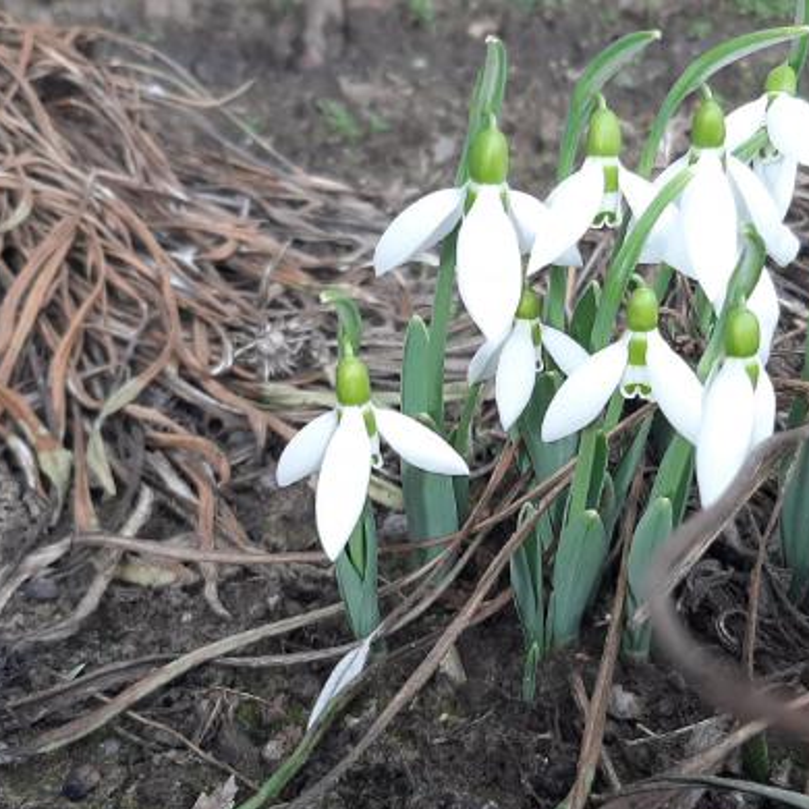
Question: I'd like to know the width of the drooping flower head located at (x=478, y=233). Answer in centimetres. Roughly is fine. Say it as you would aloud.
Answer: Three centimetres.

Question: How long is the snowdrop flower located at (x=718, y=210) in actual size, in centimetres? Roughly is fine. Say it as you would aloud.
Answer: Three centimetres.

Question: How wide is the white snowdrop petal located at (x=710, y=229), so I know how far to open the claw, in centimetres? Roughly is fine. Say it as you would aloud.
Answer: One centimetre.

